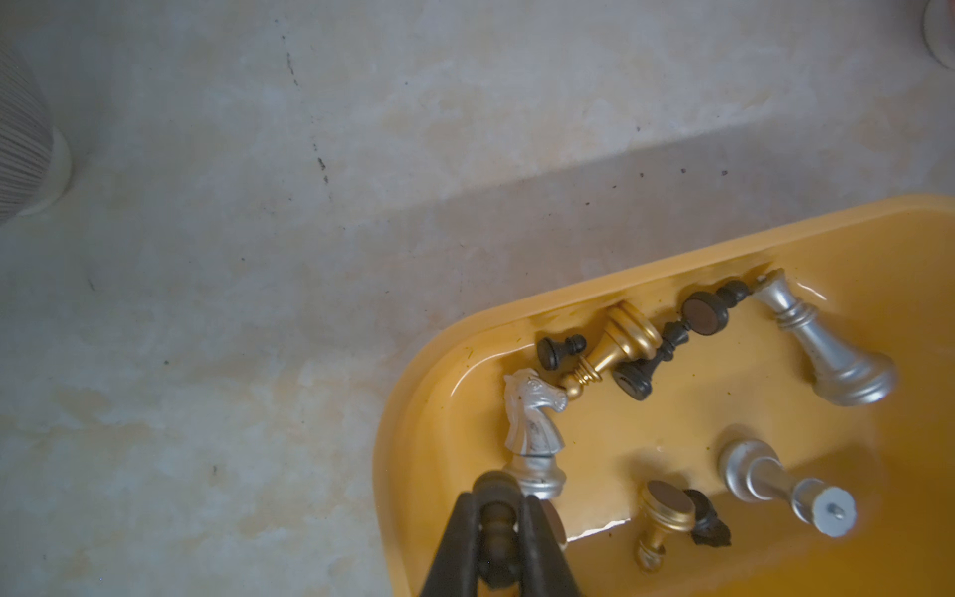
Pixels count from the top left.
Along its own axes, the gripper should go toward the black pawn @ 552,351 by 32 millimetres right and 1 millimetre up.
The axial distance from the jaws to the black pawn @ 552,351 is 70 millimetres.
